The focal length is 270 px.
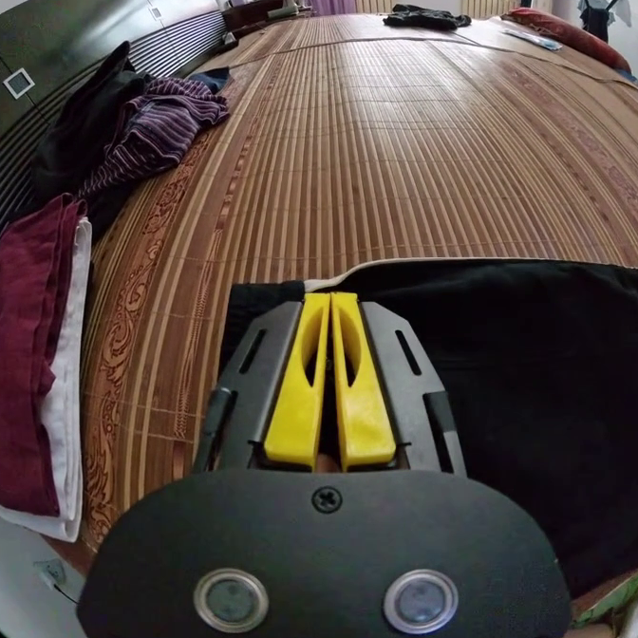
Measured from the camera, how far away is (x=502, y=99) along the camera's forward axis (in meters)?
0.466

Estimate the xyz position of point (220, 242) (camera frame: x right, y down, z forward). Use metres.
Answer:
(-0.151, -0.116, 0.385)

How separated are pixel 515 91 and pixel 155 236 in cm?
103.2

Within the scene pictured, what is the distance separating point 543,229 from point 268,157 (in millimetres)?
506

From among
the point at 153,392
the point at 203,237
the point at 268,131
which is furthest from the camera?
the point at 268,131

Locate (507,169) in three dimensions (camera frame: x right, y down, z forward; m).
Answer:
(0.345, -0.266, 0.367)

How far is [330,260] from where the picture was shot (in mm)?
344

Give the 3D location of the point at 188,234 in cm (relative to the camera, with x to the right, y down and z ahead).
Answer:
(-21.3, -13.4, 39.3)

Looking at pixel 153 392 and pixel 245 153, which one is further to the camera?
pixel 245 153

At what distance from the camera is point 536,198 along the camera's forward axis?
0.335 m

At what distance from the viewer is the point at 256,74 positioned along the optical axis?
0.691 meters

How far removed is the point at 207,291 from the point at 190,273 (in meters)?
0.045

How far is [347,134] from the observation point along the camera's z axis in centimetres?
45.7

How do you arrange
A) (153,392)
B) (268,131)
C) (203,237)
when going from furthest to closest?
(268,131), (203,237), (153,392)

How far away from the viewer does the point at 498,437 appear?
0.654 ft

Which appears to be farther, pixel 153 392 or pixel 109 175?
pixel 109 175

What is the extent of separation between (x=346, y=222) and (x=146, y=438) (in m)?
0.391

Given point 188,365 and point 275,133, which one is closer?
point 188,365

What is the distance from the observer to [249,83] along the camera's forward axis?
66.5 cm

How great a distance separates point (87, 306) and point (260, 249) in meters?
0.357

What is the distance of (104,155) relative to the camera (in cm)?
49.1

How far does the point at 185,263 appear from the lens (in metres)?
0.370

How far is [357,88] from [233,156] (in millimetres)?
400
